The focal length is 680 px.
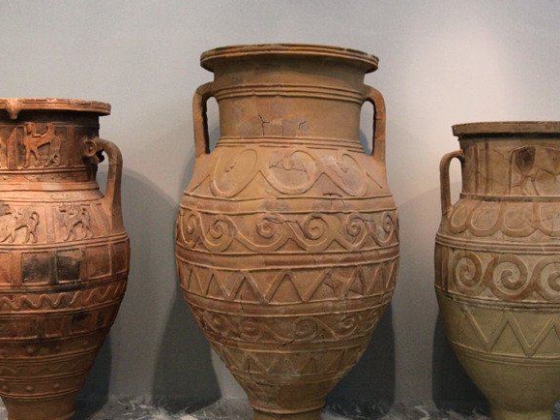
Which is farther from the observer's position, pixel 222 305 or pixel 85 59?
pixel 85 59

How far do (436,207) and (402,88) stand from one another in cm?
46

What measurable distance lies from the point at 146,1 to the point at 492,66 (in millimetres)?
1314

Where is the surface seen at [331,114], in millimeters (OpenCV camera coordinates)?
(156, -289, 2045)

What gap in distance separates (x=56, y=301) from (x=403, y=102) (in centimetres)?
139

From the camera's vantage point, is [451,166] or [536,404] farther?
[451,166]

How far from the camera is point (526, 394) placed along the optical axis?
2082 millimetres

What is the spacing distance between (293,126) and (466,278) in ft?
2.34

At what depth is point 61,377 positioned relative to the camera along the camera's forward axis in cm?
219

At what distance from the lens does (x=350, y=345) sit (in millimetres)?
2064

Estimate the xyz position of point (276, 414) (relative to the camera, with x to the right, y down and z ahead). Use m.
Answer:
(-0.01, 0.65, 2.15)

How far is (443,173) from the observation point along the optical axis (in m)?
2.25

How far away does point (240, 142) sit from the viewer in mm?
2049

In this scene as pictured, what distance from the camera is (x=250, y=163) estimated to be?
199 centimetres

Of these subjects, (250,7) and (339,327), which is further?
(250,7)

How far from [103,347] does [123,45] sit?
116 cm

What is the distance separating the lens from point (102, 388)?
2643mm

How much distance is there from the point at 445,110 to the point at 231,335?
1166mm

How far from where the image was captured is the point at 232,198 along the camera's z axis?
1966mm

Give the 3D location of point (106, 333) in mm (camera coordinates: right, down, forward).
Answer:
(-567, 404, 2248)

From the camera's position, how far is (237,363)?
2087 mm
